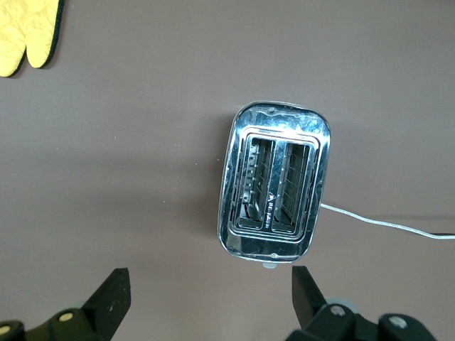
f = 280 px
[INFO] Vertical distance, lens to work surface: 59.2 cm.
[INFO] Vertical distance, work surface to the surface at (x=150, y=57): 0.0 cm.
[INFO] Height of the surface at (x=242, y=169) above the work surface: 18.0 cm.
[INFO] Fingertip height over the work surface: 43.7 cm.
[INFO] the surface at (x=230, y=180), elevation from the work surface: 17.9 cm.
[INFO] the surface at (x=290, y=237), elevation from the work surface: 18.1 cm.
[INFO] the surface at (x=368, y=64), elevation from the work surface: 0.0 cm.
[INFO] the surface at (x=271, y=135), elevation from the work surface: 18.3 cm.
